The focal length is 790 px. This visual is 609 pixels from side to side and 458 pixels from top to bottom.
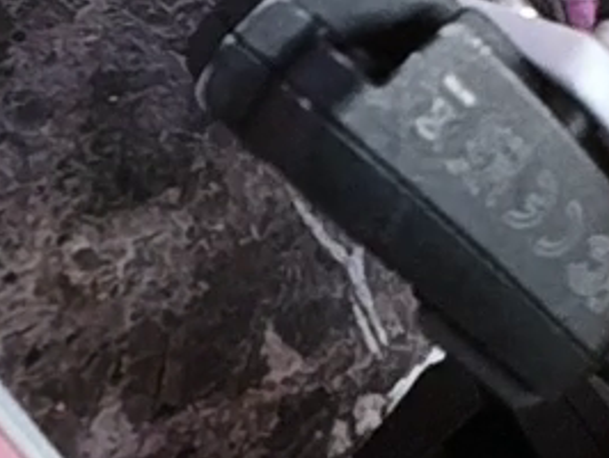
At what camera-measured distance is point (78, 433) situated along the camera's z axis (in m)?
0.158

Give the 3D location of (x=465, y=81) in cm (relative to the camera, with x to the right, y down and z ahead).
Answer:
(1.4, -1.2, 6.5)

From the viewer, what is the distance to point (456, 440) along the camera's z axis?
4.88 inches

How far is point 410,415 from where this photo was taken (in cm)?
13.3

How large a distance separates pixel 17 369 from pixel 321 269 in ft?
0.304

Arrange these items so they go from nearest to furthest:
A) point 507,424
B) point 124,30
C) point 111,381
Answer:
point 507,424, point 111,381, point 124,30

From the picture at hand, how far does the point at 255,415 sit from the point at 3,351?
2.59 inches

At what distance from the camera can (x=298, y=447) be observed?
7.71 inches

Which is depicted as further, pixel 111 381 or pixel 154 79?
pixel 154 79

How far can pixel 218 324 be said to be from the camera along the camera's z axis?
190 millimetres

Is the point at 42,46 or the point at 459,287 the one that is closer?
the point at 459,287

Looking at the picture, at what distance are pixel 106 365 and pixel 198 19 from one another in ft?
0.332

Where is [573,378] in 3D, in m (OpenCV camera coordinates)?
(0.028, 0.015, 0.078)

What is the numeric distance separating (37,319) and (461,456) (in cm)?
9.1

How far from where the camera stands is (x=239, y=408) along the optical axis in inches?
7.34

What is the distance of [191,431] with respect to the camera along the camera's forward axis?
0.176m

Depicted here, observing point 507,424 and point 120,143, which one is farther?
point 120,143

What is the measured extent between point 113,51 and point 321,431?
0.112 metres

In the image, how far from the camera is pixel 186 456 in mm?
173

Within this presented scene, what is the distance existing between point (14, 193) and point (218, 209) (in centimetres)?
5.5

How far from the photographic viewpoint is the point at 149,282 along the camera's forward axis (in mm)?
180

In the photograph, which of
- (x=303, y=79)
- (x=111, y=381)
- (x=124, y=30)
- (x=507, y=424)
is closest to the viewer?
(x=303, y=79)

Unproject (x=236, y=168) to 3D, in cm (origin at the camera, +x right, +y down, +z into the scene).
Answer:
(-1.8, -1.6, 20.7)
